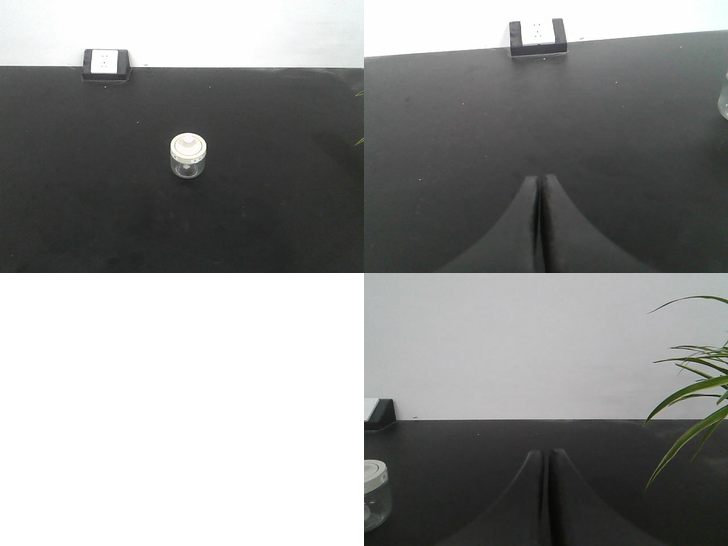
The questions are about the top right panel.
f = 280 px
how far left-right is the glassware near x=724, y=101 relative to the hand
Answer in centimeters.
26.7 cm right
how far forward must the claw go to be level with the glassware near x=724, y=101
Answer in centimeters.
27.9 cm
